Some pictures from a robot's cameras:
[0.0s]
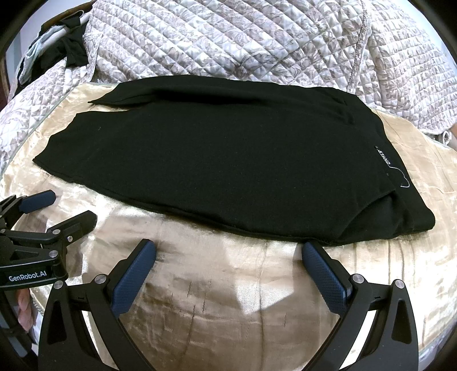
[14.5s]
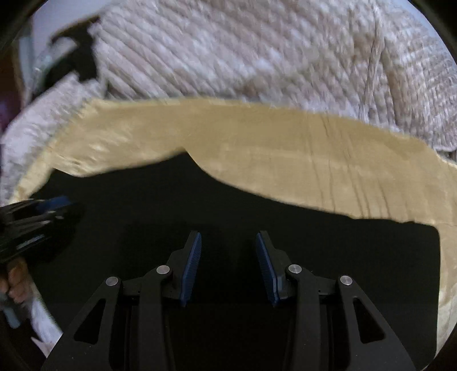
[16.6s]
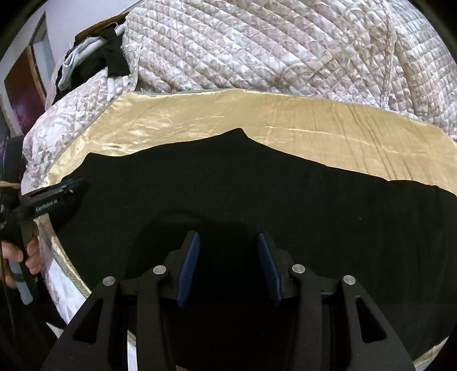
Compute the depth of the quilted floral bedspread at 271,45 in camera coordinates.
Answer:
28.4 cm
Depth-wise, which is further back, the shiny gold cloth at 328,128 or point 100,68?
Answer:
Point 100,68
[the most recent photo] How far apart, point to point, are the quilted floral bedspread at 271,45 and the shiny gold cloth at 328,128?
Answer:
25.6 cm
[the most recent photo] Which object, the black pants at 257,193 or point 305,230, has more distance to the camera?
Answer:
The black pants at 257,193
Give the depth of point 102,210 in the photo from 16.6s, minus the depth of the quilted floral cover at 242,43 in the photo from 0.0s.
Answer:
-11.5 cm
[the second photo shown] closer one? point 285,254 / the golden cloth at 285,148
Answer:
Point 285,254
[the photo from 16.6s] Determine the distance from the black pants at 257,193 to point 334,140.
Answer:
13.9 cm
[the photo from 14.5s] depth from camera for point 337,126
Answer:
24.7 cm
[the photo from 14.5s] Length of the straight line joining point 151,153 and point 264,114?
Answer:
19.8 cm
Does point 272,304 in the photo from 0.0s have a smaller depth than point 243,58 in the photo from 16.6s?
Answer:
Yes
